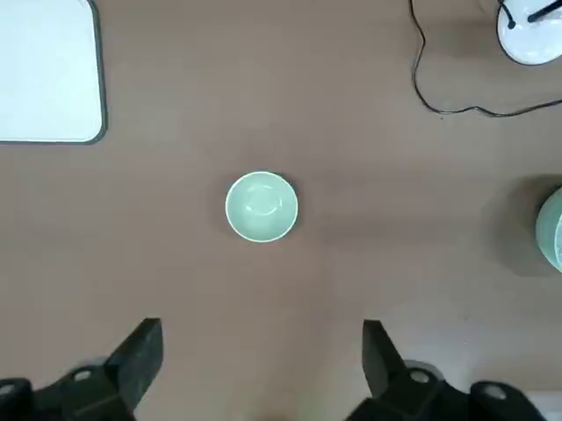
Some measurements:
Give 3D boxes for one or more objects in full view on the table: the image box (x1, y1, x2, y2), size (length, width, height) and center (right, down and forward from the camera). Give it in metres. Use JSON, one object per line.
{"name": "light green bowl", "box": [226, 171, 298, 243], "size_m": [0.119, 0.117, 0.042], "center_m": [-0.032, -0.010, 0.601]}

